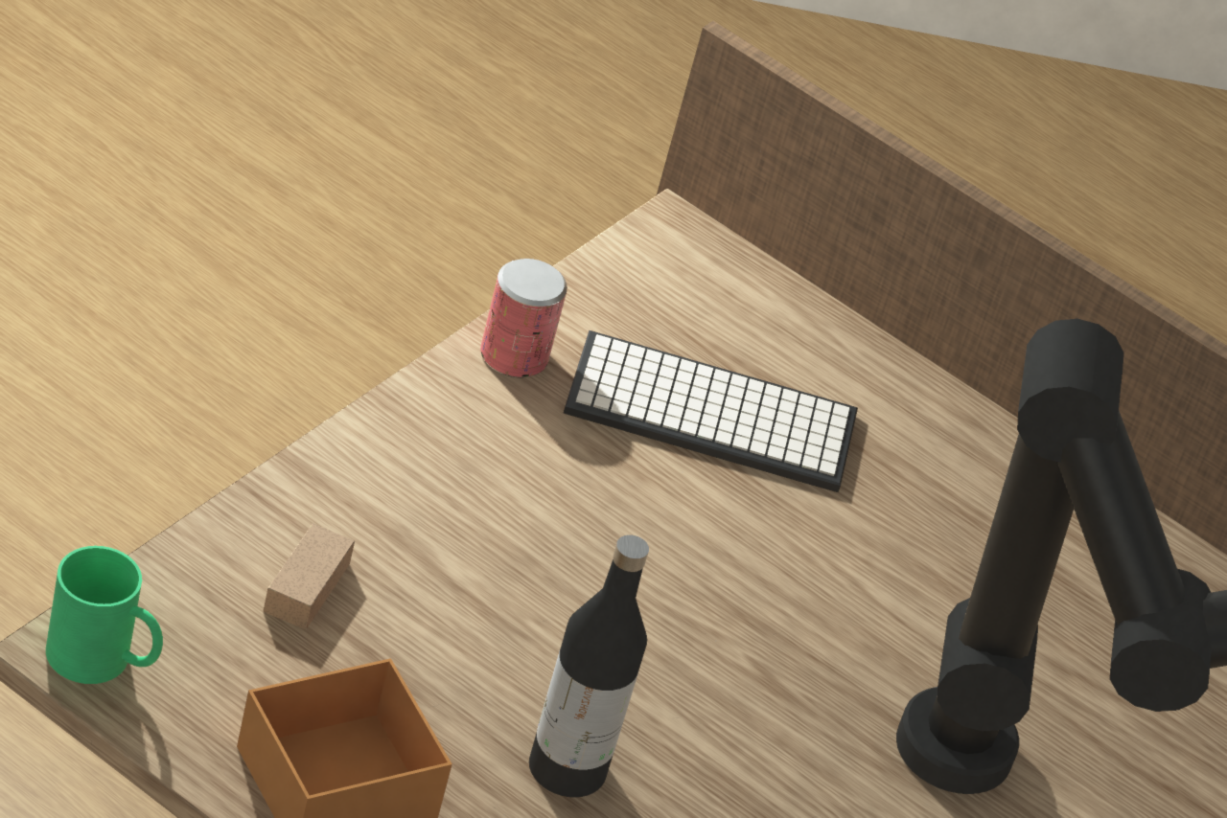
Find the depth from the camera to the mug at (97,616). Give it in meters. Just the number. 3.53
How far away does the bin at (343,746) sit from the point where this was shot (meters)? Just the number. 3.59
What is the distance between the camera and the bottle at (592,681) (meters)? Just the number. 3.50
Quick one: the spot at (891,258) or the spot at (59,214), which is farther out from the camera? spot at (59,214)
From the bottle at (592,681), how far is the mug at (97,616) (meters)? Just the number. 0.46
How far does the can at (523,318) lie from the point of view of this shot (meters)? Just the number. 3.97
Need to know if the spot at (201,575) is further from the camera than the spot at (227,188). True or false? false
